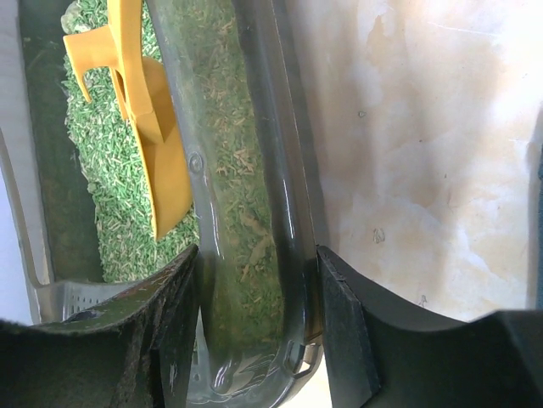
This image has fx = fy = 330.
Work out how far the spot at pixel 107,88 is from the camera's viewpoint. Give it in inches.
In this image, the depth of the spot at pixel 107,88 is roughly 10.5 in.

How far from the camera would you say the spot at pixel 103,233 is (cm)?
Along the camera's viewing axis, the spot at pixel 103,233 is 30.0 cm out.

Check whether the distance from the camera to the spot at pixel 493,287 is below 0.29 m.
Yep.

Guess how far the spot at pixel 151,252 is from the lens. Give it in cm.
The range from the camera to the spot at pixel 151,252 is 26.1 cm.

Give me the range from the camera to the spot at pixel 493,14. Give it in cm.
The estimated depth of the spot at pixel 493,14 from the camera is 13.1 cm.

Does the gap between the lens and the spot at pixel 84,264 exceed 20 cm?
Yep.

